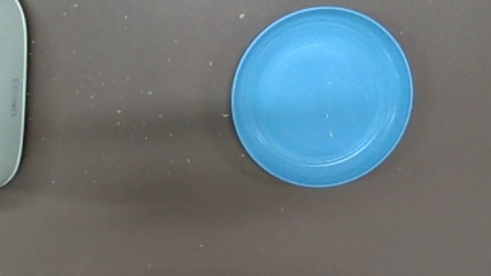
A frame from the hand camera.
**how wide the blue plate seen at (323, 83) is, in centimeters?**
19.8 centimeters.

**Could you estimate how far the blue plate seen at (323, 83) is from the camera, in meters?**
0.548 meters.

